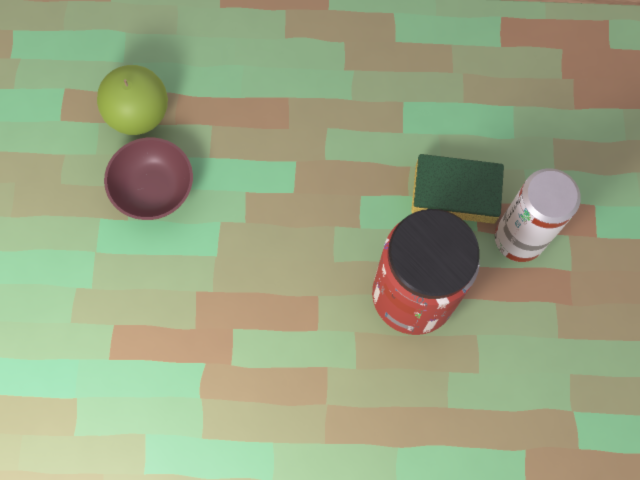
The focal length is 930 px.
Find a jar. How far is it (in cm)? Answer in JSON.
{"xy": [425, 271], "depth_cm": 79.6}
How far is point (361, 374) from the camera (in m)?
0.923
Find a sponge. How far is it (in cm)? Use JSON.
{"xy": [459, 187], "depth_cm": 95.5}
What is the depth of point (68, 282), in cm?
94.5
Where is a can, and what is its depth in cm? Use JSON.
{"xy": [537, 214], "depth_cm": 83.7}
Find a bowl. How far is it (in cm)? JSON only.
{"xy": [148, 178], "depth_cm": 97.6}
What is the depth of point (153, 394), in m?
0.913
